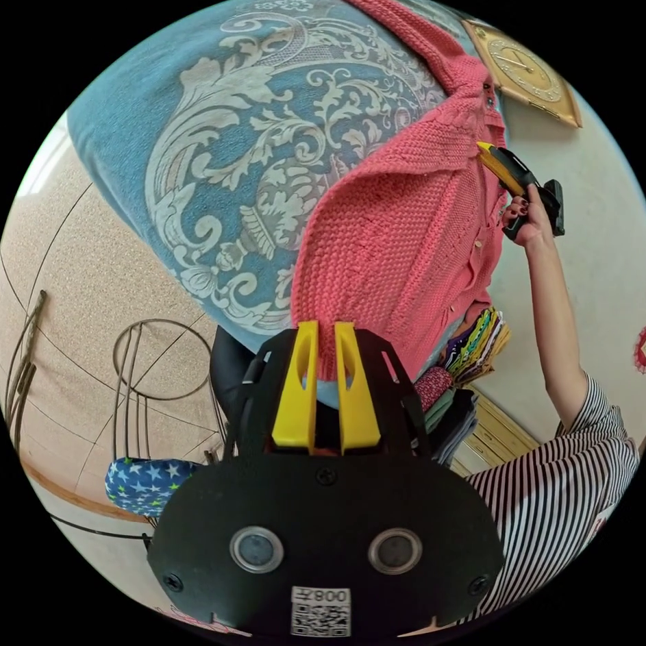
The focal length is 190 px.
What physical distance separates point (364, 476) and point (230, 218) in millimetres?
155

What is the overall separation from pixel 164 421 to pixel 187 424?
157mm

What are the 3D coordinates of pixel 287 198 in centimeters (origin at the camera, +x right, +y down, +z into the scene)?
(-2.8, -9.6, 13.0)

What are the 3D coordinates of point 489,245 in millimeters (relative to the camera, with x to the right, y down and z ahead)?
(525, -253, 443)

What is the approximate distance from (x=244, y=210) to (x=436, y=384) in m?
0.902

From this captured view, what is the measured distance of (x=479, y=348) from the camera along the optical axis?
74.1cm

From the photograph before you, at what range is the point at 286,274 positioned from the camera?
163 mm

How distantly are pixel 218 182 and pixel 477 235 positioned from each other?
57.6 centimetres

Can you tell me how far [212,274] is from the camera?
12.7 centimetres

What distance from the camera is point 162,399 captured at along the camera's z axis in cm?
74.4

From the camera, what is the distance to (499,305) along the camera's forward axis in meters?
0.844

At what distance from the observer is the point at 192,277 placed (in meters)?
0.124

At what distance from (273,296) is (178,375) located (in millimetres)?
925

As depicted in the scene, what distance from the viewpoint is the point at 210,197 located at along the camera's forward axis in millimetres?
97

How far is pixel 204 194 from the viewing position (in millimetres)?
94

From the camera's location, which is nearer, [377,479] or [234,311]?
[377,479]

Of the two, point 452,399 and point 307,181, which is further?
point 452,399

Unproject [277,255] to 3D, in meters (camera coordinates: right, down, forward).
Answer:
(-0.037, -0.055, 0.149)

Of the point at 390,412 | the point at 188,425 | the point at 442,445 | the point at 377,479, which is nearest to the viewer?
the point at 377,479

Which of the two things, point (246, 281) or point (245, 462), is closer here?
point (245, 462)

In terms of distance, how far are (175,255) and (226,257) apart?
38 millimetres

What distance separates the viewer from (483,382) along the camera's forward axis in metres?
1.364

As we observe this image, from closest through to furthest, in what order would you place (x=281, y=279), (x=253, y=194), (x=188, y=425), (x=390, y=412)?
1. (x=390, y=412)
2. (x=253, y=194)
3. (x=281, y=279)
4. (x=188, y=425)
